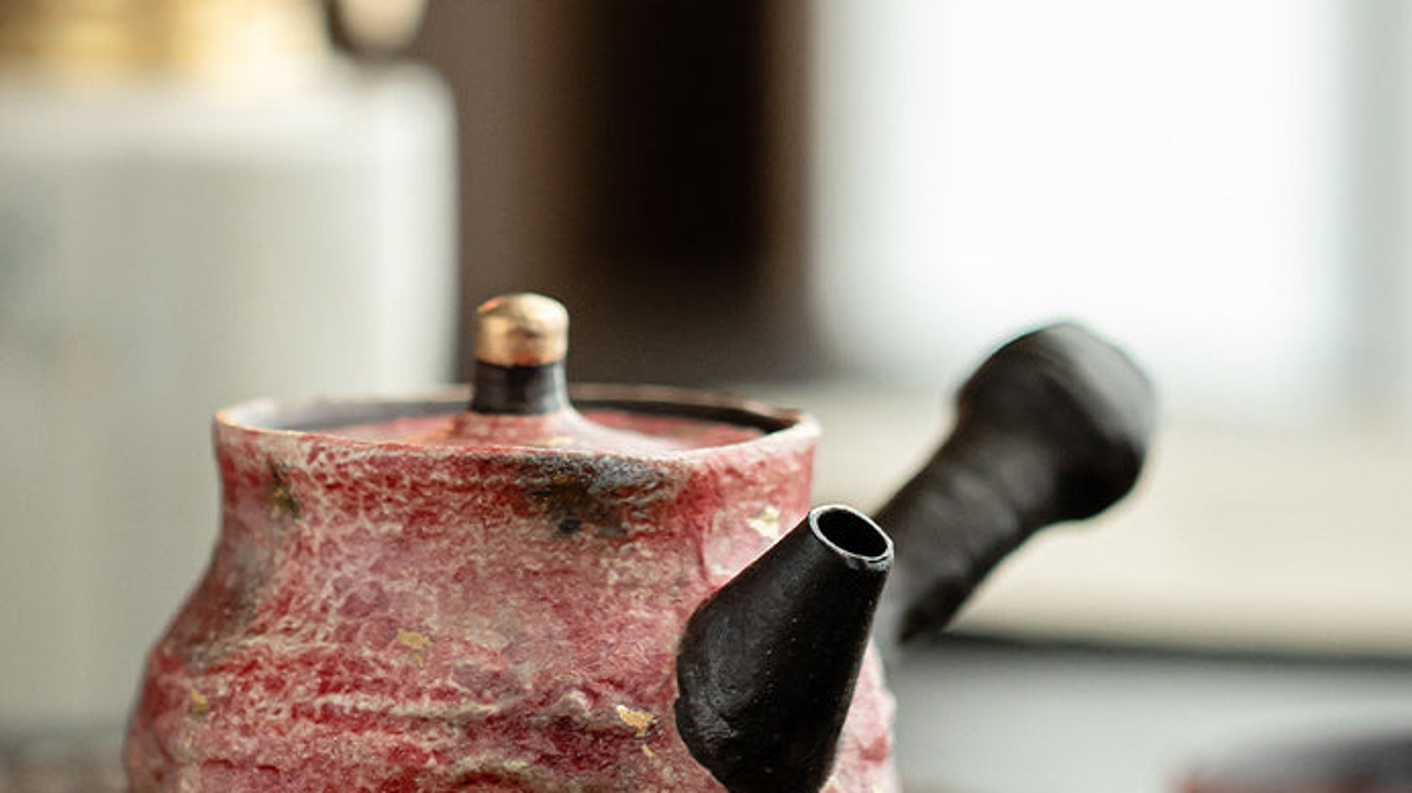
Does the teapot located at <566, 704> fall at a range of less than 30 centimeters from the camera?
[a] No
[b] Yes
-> a
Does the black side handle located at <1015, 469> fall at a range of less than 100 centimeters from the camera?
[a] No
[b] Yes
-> b
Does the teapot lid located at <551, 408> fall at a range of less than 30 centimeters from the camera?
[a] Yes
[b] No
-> b
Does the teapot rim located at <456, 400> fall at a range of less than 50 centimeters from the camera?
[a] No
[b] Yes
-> a
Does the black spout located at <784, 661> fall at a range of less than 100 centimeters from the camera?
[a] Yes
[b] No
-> a
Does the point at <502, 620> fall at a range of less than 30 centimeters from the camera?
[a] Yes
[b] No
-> b
